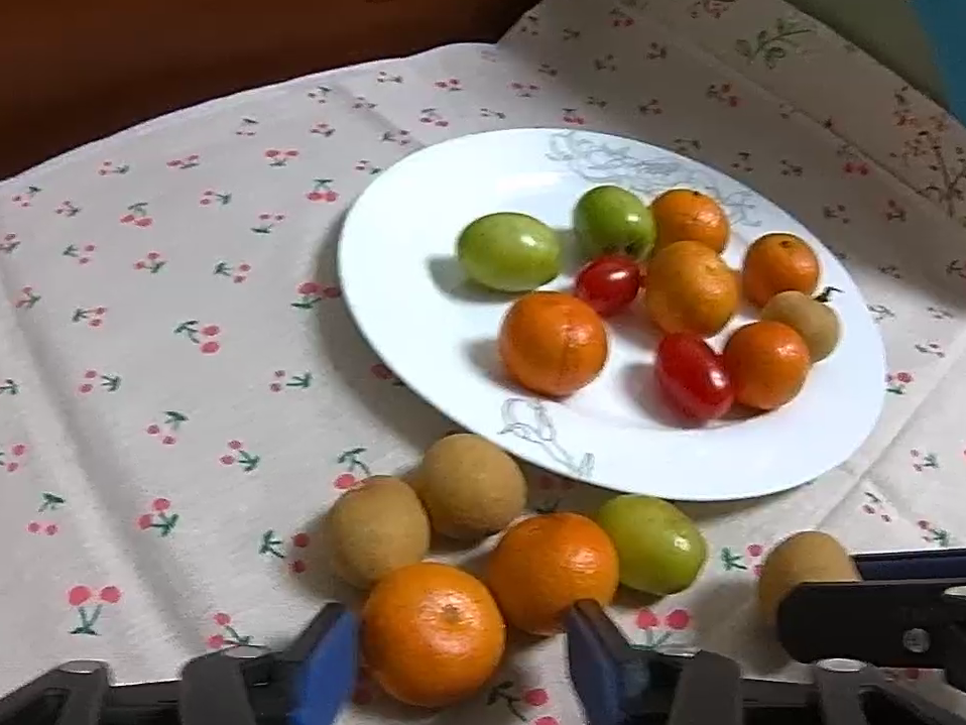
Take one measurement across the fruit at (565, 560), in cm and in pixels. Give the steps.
True span ≈ 3.1 cm
Edge pixels: (496, 599), (609, 536)
Span in pixels = √((609 − 496)² + (599 − 536)²) = 129 px
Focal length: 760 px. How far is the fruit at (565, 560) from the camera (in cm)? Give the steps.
Depth = focal length × true span ÷ span in pixels = 760 × 3.1 ÷ 129 = 18.3 cm
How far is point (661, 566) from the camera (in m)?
0.181
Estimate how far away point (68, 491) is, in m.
0.193
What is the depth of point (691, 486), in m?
0.203
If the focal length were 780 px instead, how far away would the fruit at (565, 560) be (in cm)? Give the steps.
Depth = focal length × true span ÷ span in pixels = 780 × 3.1 ÷ 129 = 18.7 cm
